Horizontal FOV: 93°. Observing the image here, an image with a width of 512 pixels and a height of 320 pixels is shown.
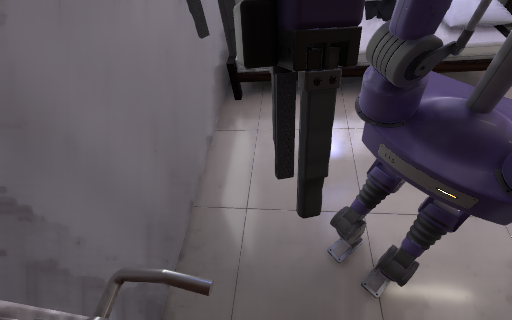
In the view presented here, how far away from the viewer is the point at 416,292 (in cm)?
109.9

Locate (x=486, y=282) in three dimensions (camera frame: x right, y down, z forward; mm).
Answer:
(1026, 545, 1090)

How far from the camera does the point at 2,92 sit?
0.532 metres

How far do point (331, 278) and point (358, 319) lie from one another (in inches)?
7.34

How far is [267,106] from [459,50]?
158.5 centimetres

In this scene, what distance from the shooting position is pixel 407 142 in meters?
0.610

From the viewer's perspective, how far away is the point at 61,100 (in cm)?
66.6

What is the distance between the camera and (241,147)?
1781mm

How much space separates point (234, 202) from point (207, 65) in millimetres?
996

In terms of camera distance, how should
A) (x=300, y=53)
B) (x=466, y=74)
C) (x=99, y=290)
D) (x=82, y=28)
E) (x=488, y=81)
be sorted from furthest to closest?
(x=466, y=74) > (x=99, y=290) > (x=82, y=28) > (x=488, y=81) > (x=300, y=53)

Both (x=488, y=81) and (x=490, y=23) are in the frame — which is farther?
(x=490, y=23)

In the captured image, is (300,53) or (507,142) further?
(507,142)

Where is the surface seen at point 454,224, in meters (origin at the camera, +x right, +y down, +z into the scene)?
(0.550, 0.179, 0.679)

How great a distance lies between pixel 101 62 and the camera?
0.802m

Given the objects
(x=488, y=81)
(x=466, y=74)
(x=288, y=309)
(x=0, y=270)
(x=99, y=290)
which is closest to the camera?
(x=488, y=81)

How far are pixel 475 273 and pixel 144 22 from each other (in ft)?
6.013

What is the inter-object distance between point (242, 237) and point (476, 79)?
2.161 m

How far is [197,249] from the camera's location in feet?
4.422

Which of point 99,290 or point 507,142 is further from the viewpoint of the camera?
point 99,290

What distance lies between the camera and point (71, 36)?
0.694 metres

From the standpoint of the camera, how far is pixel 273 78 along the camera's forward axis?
0.201 meters

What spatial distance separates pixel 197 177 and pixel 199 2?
129.8cm

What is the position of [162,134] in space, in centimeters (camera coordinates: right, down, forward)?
(-44.6, -12.2, 116.9)
